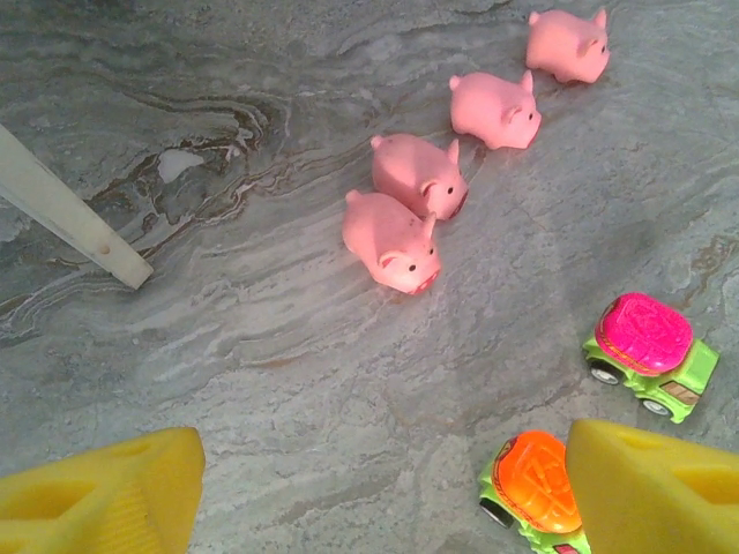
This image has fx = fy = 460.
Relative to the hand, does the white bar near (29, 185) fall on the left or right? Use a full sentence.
From the hand's current position, the white bar is to the left.

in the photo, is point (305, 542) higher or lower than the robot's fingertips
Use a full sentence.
Point (305, 542) is lower in the photo.

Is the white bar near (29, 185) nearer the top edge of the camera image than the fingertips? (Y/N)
Y.

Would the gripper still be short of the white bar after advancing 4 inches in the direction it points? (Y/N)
N

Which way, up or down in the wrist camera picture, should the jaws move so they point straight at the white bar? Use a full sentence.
To point straight at the white bar, the robot's hand shifts in its camera picture up.

